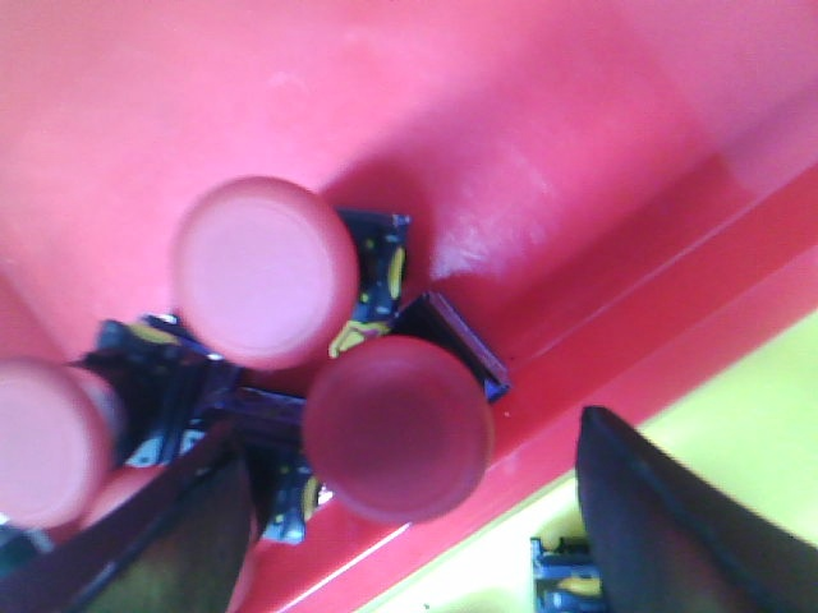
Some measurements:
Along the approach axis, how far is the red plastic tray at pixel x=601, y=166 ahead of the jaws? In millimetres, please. 87 millimetres
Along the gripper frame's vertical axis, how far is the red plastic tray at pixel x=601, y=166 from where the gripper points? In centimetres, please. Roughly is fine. 4 centimetres up
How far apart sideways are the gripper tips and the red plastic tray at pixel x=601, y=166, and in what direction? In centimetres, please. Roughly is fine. 5 centimetres right
